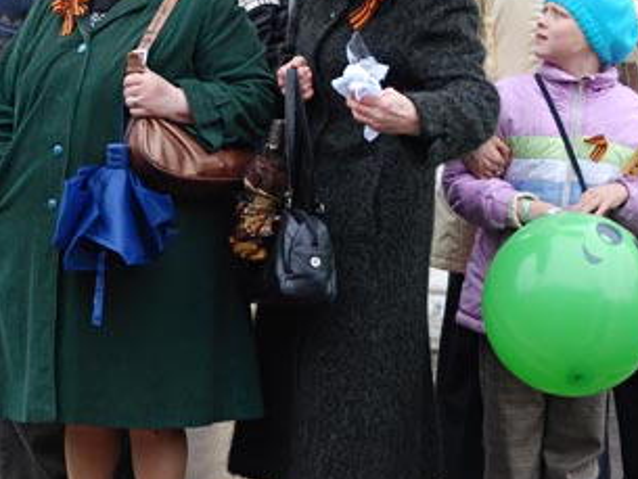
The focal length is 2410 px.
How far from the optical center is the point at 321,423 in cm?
519

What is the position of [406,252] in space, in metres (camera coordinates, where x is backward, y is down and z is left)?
(-5.25, 0.03, -0.19)

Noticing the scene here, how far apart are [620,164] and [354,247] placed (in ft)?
2.14

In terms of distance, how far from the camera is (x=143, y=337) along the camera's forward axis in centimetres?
516

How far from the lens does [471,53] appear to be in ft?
17.1

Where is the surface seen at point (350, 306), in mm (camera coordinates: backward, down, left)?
(-5193, 144, -67)

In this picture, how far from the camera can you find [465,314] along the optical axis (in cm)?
548

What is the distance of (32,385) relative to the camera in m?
5.16

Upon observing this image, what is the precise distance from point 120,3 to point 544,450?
1.37 m

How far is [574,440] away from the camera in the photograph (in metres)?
5.39

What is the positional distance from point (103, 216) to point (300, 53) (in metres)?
0.65

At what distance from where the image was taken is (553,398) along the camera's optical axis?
17.7 ft

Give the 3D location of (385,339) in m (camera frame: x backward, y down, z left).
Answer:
(-5.20, 0.22, -0.14)

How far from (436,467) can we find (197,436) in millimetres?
5656

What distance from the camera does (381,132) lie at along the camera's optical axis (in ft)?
16.9

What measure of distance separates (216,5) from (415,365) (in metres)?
0.90

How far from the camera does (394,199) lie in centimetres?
523

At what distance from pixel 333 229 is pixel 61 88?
67 centimetres
